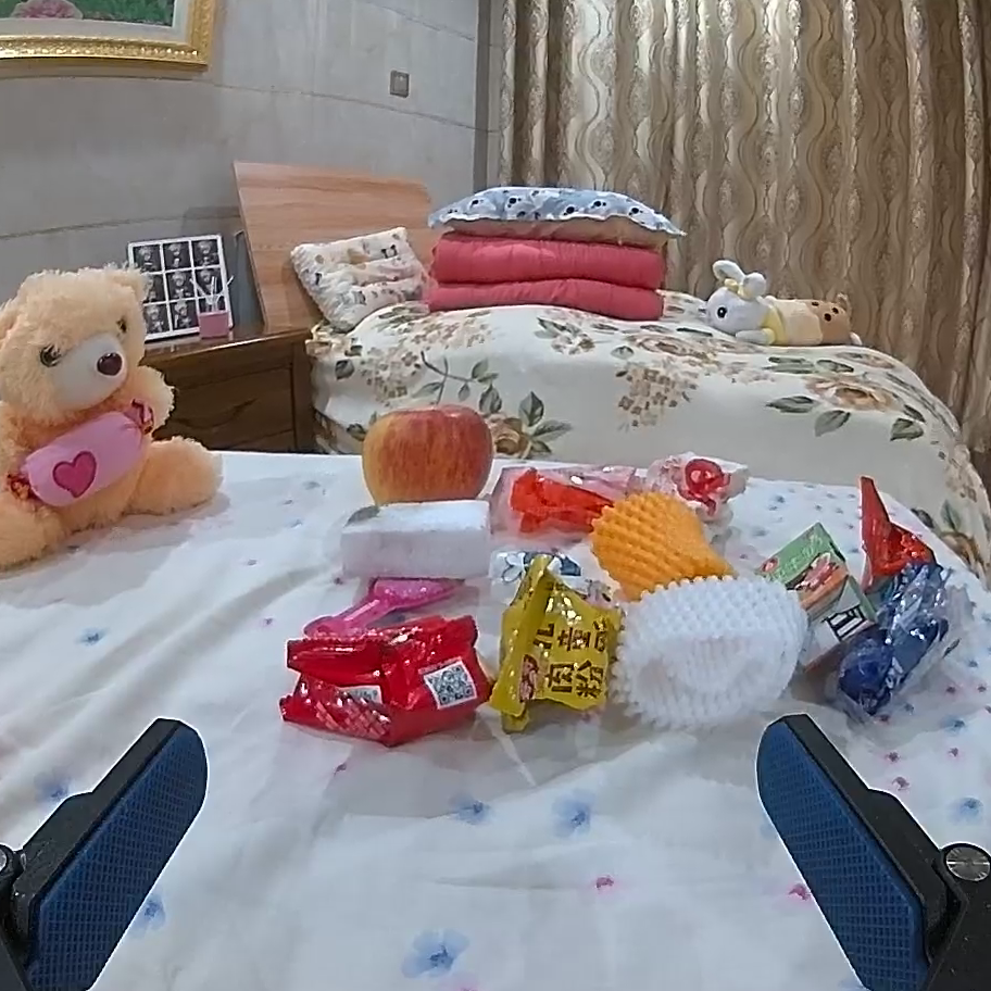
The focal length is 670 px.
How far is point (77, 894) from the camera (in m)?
0.06
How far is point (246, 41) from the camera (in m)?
1.41
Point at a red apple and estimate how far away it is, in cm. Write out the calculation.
Location: (422, 455)
Edges: (362, 457), (492, 450)
Size in pixels = √((492 − 362)² + (457 − 450)²) = 130 px
Real size ≈ 8.7 cm
Distance = focal length × real size / size in pixels = 670 × 8.7 / 130 = 44.8 cm
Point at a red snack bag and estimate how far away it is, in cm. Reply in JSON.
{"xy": [887, 543], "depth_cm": 34.1}
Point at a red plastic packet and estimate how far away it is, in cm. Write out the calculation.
Location: (398, 686)
Edges: (374, 630), (393, 745)
Size in pixels = √((393 − 374)² + (745 − 630)²) = 117 px
Real size ≈ 4.5 cm
Distance = focal length × real size / size in pixels = 670 × 4.5 / 117 = 25.8 cm
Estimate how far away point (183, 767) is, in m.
0.10
